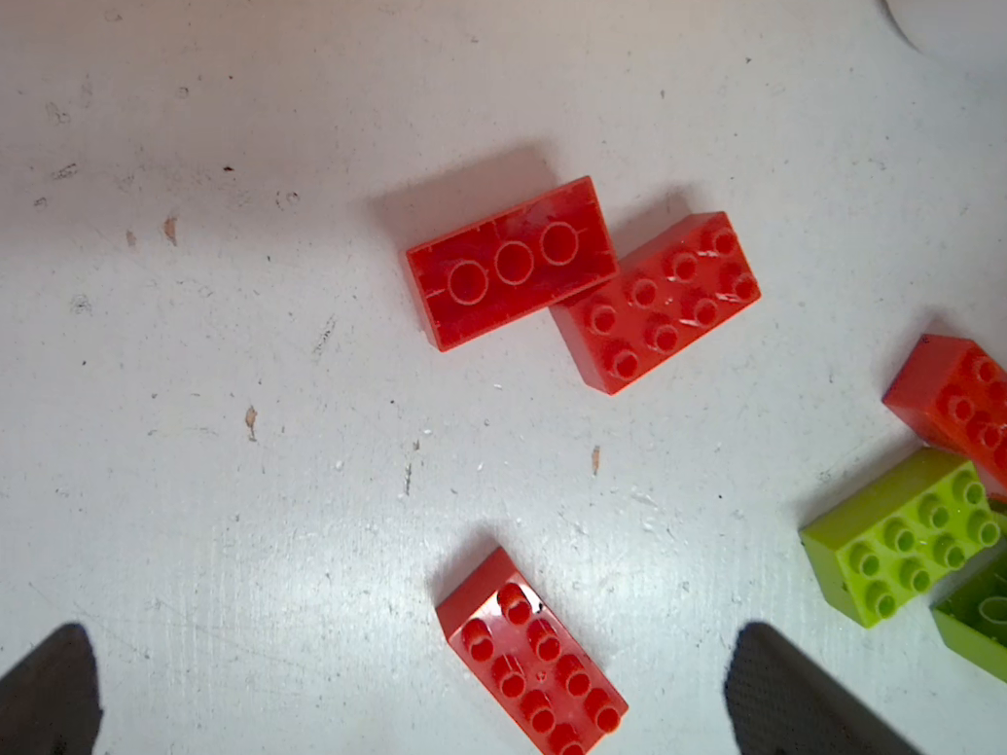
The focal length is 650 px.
1. Whats the length of the lime green lego located at (911, 526)
[inches]
2.7 in
2. I'd like the real length of the red lego located at (509, 635), please. [inches]
2.6 in
